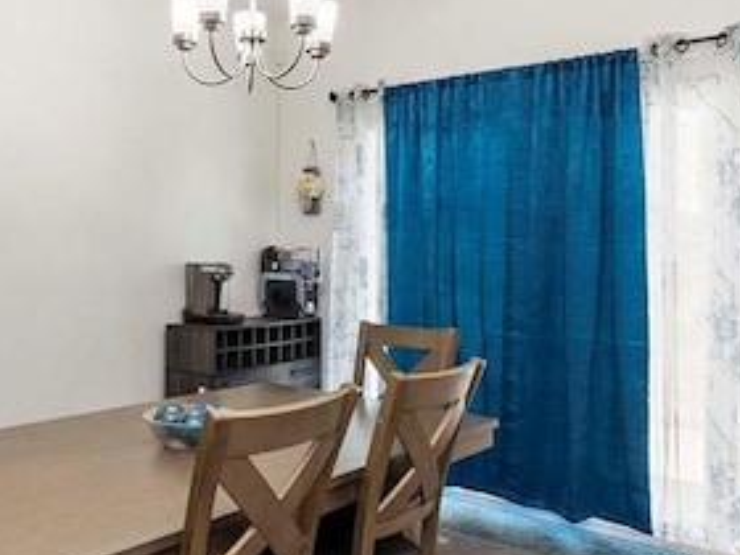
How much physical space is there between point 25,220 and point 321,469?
230 cm

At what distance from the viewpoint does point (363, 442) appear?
7.36ft

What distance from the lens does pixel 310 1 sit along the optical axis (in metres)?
2.19

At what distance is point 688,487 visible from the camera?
11.7 ft

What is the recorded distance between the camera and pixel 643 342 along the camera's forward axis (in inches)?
142

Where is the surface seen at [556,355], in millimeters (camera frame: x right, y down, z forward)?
(822, 363, 3806)

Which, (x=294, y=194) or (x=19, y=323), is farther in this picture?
(x=294, y=194)

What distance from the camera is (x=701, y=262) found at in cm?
354

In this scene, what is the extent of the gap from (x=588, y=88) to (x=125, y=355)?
8.22 feet

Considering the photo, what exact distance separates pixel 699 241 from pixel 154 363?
101 inches

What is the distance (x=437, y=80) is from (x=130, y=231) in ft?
5.74

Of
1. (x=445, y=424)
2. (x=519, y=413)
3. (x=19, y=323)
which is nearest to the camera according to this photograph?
(x=445, y=424)

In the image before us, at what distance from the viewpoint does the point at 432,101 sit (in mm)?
4108

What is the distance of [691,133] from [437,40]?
4.35ft

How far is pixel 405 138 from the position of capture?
4.20 m

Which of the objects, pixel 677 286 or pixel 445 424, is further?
pixel 677 286

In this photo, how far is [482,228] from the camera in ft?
13.1

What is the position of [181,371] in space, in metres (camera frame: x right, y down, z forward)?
(-1.00, 0.49, 3.92)

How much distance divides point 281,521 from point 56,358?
226 centimetres

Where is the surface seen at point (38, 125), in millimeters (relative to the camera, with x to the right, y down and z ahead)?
(-1525, -699, 3341)

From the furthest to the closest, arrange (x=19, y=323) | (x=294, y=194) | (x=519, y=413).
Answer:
(x=294, y=194), (x=519, y=413), (x=19, y=323)

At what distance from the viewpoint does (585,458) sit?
3.72 meters
